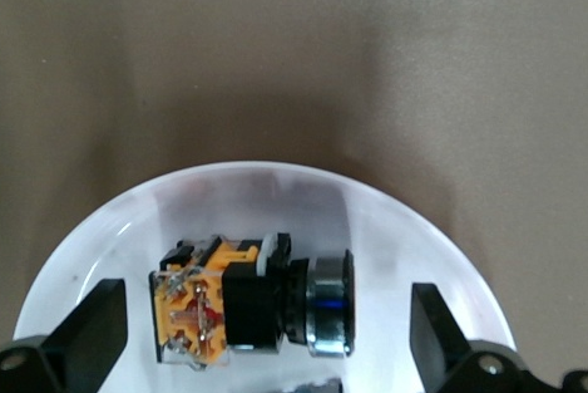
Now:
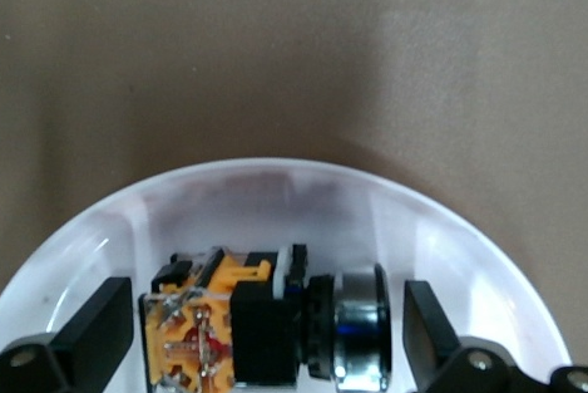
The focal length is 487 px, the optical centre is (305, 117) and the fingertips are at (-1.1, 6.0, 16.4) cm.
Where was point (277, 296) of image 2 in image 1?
[260, 274]
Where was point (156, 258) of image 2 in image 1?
[165, 242]
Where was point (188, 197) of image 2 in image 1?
[192, 193]
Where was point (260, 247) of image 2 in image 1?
[251, 236]
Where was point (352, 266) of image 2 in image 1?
[327, 252]
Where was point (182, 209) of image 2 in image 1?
[187, 202]
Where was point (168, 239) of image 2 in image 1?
[176, 227]
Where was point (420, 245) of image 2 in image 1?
[387, 235]
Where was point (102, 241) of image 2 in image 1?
[120, 229]
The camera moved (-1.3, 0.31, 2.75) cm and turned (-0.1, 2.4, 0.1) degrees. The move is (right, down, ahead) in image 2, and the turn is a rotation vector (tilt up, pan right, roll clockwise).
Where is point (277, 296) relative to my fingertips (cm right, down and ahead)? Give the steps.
Match in image 1: (260, 274)
Lens distortion: small
With the camera's turn undone = (260, 274) rotated by (0.1, -2.4, -0.1) degrees = (240, 274)
Shift in x = 240 - 277 = -37 px
Pixels from centre = 240 - 305 = -65 px
Depth = (focal length × move right - pixels from centre × move ahead) / shift = (487 × (-1.3) - (-65) × 2.75) / (-37) = (-633.1 - (-178.75)) / (-37) = -454.35 / (-37) = 12.3 cm
Right of the camera = (x - centre x) × depth / focal length = (277 - 305) × 12.3 / 487 = -0.7 cm
Down from the camera = (y - centre y) × depth / focal length = (296 - 117) × 12.3 / 487 = 4.5 cm
From the fingertips = (right, down, depth) - fingertips = (-0.7, 4.5, 12.3) - (-1.1, 6.0, 16.4) = (0.4, -1.5, -4.1) cm
If I closed now, would that point be between the fingertips? no
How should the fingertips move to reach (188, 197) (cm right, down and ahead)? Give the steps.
Match in image 1: (192, 193)
Lens distortion: small
With the camera's turn undone = (192, 193) rotated by (0.1, -2.4, -0.1) degrees = (170, 193)
Shift in x = 170 - 188 = -18 px
Pixels from centre = 170 - 305 = -135 px
Depth = (focal length × move right - pixels from centre × move ahead) / shift = (487 × (-1.3) - (-135) × 2.75) / (-18) = (-633.1 - (-371.25)) / (-18) = -261.85 / (-18) = 14.5 cm
Right of the camera = (x - centre x) × depth / focal length = (188 - 305) × 14.5 / 487 = -3.5 cm
Down from the camera = (y - centre y) × depth / focal length = (197 - 117) × 14.5 / 487 = 2.4 cm
From the fingertips = (right, down, depth) - fingertips = (-3.5, 2.4, 14.5) - (-1.1, 6.0, 16.4) = (-2.4, -3.6, -1.9) cm
If I closed now, would that point be between the fingertips? no
